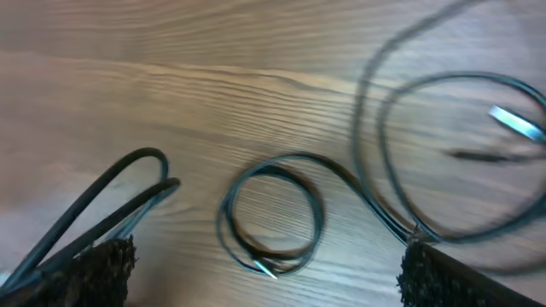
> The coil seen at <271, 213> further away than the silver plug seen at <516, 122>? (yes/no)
Yes
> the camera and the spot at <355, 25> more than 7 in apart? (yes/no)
Yes
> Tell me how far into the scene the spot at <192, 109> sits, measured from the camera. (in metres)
0.316
